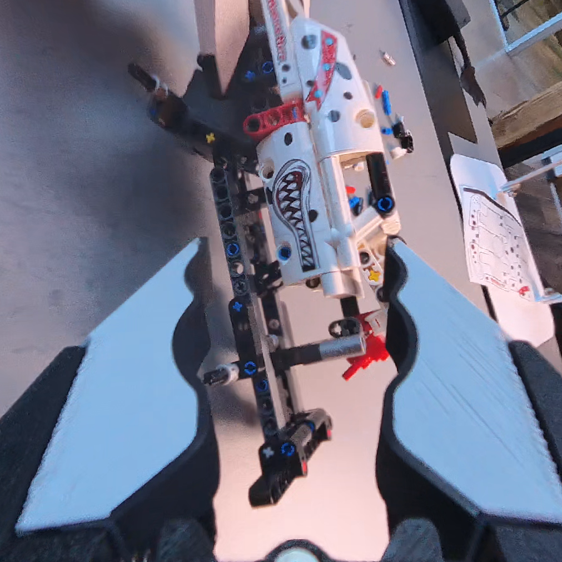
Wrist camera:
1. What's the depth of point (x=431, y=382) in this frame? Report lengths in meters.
0.081 m
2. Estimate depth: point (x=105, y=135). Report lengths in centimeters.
21.2 cm
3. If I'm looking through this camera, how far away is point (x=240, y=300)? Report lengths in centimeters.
17.4 cm
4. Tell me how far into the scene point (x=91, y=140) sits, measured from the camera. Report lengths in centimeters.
20.6 cm
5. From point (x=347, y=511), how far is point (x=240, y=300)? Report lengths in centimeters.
14.8 cm
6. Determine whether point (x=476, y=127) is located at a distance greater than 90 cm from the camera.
no
